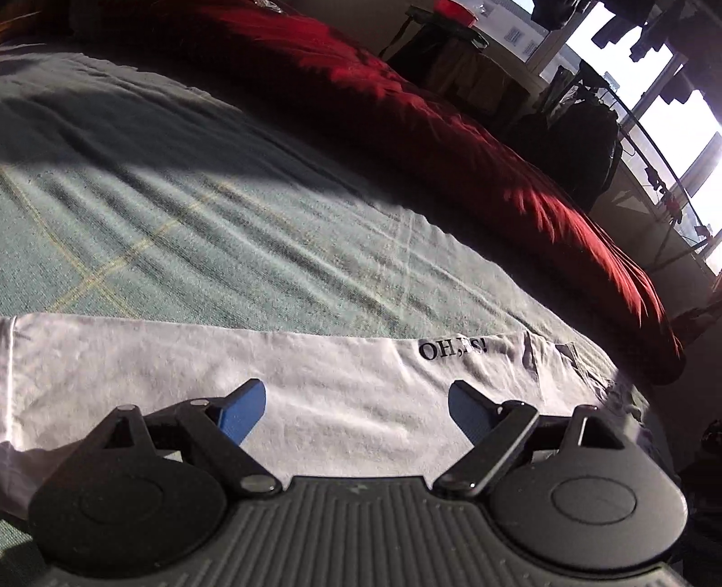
point [479, 464] vs point [454, 400], which is further away

Probably point [454, 400].

point [519, 282] vs point [311, 332], which is further away

Probably point [519, 282].

point [393, 279] vs point [444, 124], which is further away

Probably point [444, 124].

How far does the camera sit from point [622, 387]? Roughly is fine.

Roughly 44 cm.

From point [454, 400], how far is point [444, 124]? Roughly is fine.

About 52 cm, straight-line.

Using depth, how far is point [393, 279] from point [519, 282]? Roughly is fine.

Around 27 cm.

